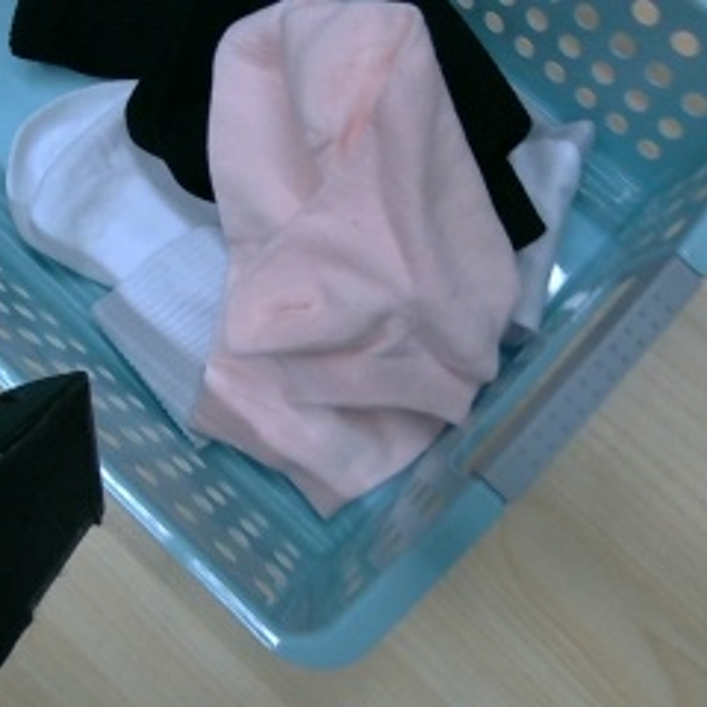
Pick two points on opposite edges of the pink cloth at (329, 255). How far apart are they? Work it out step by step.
Real span ≈ 9.9 cm
Edges: (230, 251), (512, 265)
Span in pixels = √((512 − 230)² + (265 − 251)²) = 282 px
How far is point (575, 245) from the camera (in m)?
0.25
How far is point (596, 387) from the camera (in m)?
0.16
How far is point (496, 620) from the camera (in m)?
0.24
